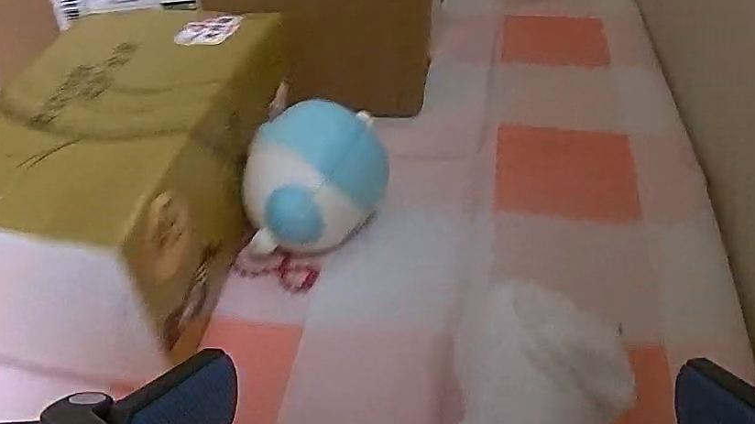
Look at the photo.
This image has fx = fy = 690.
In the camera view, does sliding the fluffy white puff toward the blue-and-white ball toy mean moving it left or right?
Left
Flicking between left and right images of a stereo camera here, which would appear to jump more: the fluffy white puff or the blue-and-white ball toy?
The fluffy white puff
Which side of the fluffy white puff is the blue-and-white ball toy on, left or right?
Left
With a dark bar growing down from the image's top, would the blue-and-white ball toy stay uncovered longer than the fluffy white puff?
No
